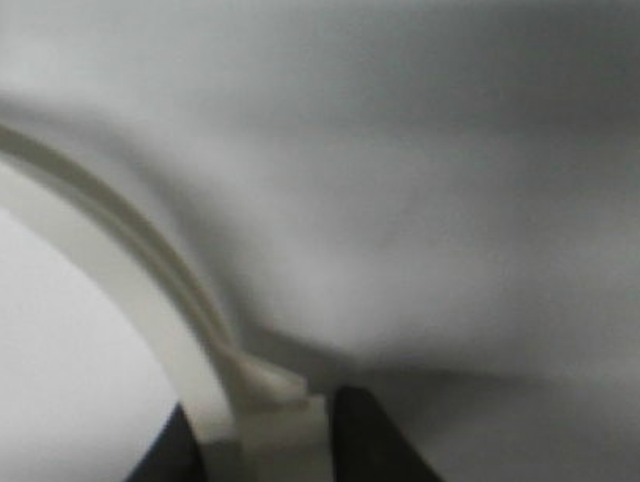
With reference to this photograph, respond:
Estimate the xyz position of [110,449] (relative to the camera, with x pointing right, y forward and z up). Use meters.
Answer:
(-0.035, 0.128, -0.035)

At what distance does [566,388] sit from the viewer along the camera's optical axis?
0.122 metres

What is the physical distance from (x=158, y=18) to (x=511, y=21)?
0.052 metres

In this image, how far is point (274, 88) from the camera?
0.117m

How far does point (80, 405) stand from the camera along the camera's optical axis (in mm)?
127

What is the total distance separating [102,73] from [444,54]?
0.051 meters

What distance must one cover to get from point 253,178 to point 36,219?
36 millimetres

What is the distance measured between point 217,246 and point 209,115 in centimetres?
2.0

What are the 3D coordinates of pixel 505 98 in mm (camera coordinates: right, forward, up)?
(27, 116, 21)

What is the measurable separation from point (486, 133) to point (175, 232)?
5.0 centimetres

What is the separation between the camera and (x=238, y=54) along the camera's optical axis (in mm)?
116

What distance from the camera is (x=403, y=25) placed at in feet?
0.377

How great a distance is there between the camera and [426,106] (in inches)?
4.58

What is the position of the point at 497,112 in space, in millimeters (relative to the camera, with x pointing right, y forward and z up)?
(26, 116, 19)

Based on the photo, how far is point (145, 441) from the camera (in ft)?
0.417

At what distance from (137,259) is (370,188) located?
1.58 inches

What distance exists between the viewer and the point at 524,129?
0.116m

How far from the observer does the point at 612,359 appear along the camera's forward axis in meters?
0.121
